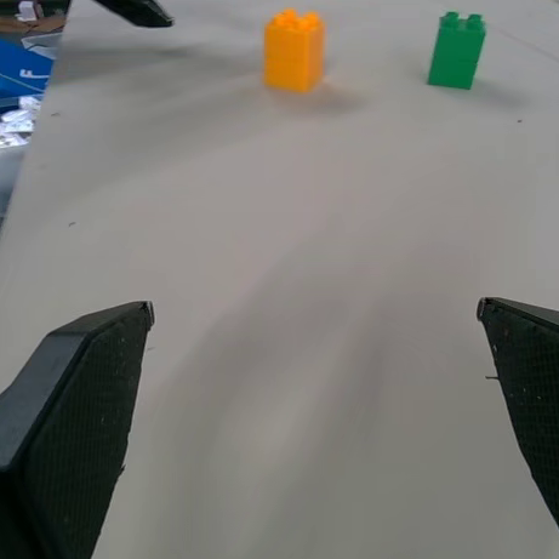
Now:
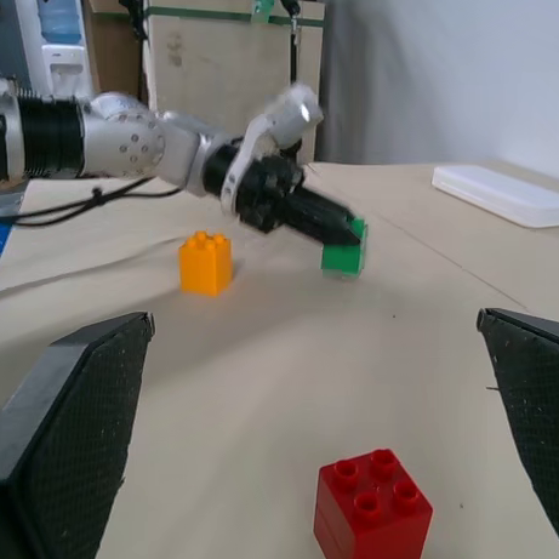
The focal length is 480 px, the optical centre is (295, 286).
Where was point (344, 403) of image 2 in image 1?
[471, 202]
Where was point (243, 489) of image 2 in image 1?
[362, 277]
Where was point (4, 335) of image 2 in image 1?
[73, 121]
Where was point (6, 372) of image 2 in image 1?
[81, 156]
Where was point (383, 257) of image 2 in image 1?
[498, 65]
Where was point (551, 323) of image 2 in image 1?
on the gripper
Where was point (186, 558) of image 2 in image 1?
[305, 337]
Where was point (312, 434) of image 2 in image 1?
[436, 230]
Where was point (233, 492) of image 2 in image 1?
[351, 280]
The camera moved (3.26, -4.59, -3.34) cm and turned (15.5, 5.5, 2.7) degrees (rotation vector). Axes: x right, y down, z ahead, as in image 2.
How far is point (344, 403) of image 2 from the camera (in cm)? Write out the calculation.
Same point in image 1: (471, 202)
Lens distortion: small
Corrected for the turn = (471, 202) rotated by (-15.5, -5.5, -2.7) degrees = (417, 327)
Parallax in y = 327 - 403 = -76 px
Pixels from centre = 327 - 286 = 41 px
Depth = (focal length * move down - pixels from centre * move ahead) / parallax = (480 * (-4.59) - 41 * (-3.34)) / (-76) = (-2203.2 - (-136.94)) / (-76) = -2066.26 / (-76) = 27.2 cm
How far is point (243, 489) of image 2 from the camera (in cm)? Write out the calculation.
Same point in image 1: (362, 277)
Lens distortion: small
Corrected for the turn = (362, 277) rotated by (-15.5, -5.5, -2.7) degrees = (319, 407)
Parallax in y = 407 - 489 = -82 px
Pixels from centre = 407 - 286 = 121 px
Depth = (focal length * move down - pixels from centre * move ahead) / parallax = (480 * (-4.59) - 121 * (-3.34)) / (-82) = (-2203.2 - (-404.14)) / (-82) = -1799.06 / (-82) = 21.9 cm
